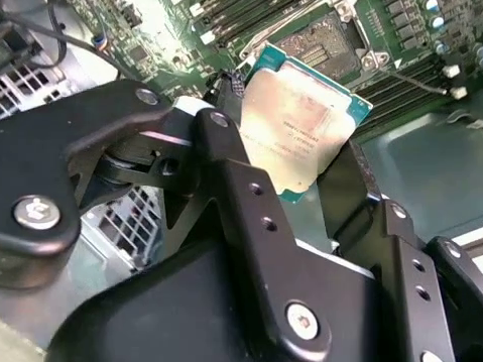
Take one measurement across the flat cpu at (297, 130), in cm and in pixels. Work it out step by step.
True span ~ 4.3 cm
Opposite edges: (242, 97), (335, 154)
Span in the image = sqrt((335 - 242)**2 + (154 - 97)**2) = 109 px
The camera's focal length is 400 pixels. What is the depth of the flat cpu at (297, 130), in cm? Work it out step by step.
Depth = focal length * true span / span in the image = 400 * 4.3 / 109 = 15.8 cm
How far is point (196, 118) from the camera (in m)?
0.12
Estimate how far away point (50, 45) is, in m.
0.33
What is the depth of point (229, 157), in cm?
10.0
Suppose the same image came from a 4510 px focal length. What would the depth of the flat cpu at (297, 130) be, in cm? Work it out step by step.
Depth = focal length * true span / span in the image = 4510 * 4.3 / 109 = 177.9 cm
